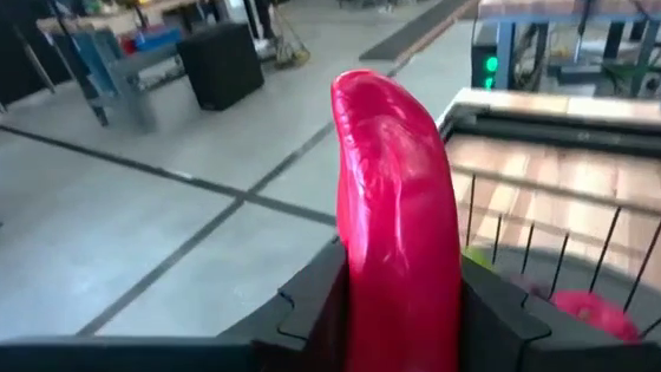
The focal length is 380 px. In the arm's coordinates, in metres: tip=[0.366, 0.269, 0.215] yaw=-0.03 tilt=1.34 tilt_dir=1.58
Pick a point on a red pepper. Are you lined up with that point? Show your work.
Red pepper: pixel (394, 194)
Going straight down, the gripper lands at: (396, 263)
Gap right in the picture ≈ 0.002 m
Gap up in the picture ≈ -0.009 m (as if seen from straight overhead; perspective puts the point's pixel above the landing spot)
Picture right, in the arm's axes = (cos(yaw), sin(yaw)) = (cos(-0.03), sin(-0.03)) = (1.000, -0.030)
Picture up, in the arm's axes = (-sin(yaw), cos(yaw)) = (0.030, 1.000)
Move = gap right * picture right + gap up * picture up = 0.002 * (1.000, -0.030) + (-0.009) * (0.030, 1.000) = (0.002, -0.009) m
Goal = tip + move = (0.366, 0.269) + (0.002, -0.009) = (0.368, 0.260) m
Distance to move = sqrt(0.002^2 + (-0.009)^2) = 0.009 m
Lined up (within 0.02 m)? 0.009 < 0.02, so yes
